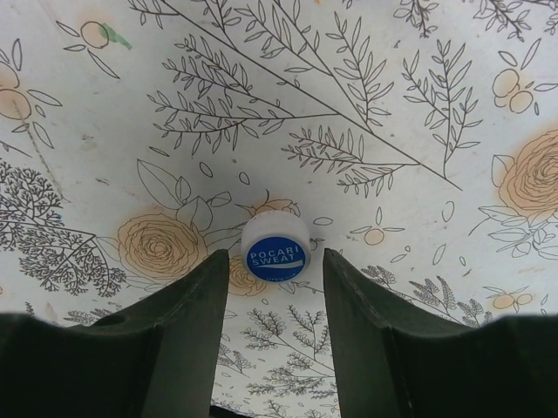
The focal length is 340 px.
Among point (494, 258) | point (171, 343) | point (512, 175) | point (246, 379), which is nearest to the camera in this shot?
point (171, 343)

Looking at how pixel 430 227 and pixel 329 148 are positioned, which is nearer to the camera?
pixel 329 148

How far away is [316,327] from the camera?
0.624 ft

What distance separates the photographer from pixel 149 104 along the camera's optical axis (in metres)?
0.122

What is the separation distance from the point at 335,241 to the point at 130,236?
9.3 cm

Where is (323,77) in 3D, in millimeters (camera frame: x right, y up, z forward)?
(15, 47, 118)

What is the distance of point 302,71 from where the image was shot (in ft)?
0.384

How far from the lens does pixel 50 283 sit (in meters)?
0.168

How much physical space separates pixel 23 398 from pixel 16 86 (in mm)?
122

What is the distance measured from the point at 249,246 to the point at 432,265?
9.4 cm

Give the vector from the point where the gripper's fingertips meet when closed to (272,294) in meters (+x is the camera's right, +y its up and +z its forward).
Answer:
(-0.002, -0.023, 0.026)

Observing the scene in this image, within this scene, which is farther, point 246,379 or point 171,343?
point 246,379

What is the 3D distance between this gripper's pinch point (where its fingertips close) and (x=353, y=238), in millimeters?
37

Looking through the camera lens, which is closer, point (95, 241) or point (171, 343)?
point (171, 343)

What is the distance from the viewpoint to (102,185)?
0.139 metres

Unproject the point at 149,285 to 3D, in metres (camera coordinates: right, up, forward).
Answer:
(-0.065, -0.036, 0.170)

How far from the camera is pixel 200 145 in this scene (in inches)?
5.15

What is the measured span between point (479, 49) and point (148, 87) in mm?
114

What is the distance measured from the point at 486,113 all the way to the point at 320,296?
0.110m

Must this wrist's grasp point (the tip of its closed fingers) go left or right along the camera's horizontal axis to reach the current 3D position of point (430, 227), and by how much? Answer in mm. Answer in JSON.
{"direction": "right", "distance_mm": 70}

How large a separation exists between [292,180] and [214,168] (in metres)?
0.031

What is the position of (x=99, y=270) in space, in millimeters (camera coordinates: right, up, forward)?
(-86, -28, 164)

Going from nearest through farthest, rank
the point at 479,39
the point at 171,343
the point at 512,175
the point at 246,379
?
the point at 171,343 → the point at 479,39 → the point at 512,175 → the point at 246,379

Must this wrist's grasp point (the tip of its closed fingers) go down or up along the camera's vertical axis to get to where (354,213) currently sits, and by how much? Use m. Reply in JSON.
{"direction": "up", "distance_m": 0.019}

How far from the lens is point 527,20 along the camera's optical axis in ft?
0.360

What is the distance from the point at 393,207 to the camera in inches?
5.82

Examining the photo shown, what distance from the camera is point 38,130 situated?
12.6 cm
